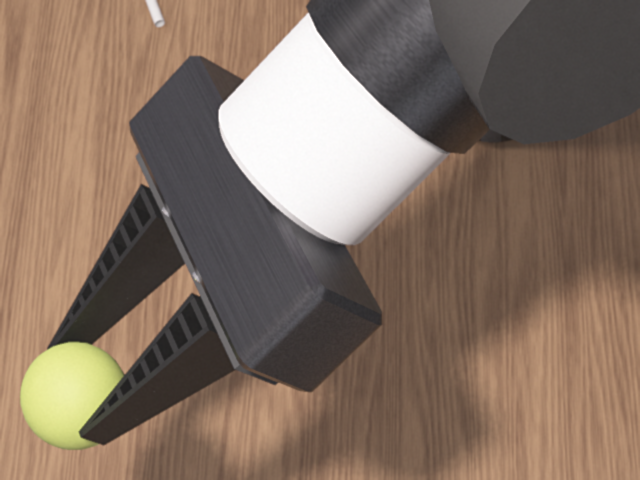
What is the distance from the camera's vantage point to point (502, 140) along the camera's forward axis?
1004 mm

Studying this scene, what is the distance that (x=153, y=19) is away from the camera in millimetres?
1067

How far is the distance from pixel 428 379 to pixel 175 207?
32.6 centimetres

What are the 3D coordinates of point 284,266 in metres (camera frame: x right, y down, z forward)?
(-0.012, 0.009, 0.591)

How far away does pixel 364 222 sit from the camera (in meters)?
0.613

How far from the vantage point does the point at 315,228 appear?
60.5 cm

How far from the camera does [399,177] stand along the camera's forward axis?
1.979 feet

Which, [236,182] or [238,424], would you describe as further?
[238,424]

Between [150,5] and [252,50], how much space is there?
0.069 m

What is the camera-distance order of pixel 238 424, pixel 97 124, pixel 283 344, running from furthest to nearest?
pixel 97 124
pixel 238 424
pixel 283 344

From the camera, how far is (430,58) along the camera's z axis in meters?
0.575

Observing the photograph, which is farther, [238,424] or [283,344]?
[238,424]

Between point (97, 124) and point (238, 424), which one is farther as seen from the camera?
point (97, 124)

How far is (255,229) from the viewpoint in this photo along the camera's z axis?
606 mm

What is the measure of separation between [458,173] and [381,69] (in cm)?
42.7

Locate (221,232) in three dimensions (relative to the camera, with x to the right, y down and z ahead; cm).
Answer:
(-3.4, -0.3, 61.7)

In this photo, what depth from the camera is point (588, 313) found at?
95.0cm

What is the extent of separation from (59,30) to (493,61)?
56.7 cm

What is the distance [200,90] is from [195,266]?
0.069m

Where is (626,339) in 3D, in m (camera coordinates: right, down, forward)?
(0.159, 0.052, 0.940)

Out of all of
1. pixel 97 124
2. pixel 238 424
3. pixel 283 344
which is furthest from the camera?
pixel 97 124

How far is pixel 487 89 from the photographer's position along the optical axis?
559mm

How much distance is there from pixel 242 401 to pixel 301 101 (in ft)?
1.195
